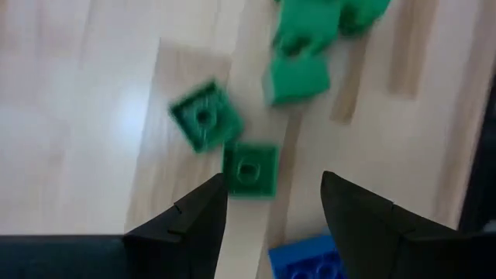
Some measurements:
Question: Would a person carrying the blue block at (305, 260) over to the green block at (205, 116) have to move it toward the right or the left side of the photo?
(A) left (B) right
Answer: (A) left

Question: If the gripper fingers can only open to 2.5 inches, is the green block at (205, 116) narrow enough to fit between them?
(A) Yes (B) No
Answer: (A) Yes

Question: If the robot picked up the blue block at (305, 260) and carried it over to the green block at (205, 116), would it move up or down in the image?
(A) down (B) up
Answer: (B) up

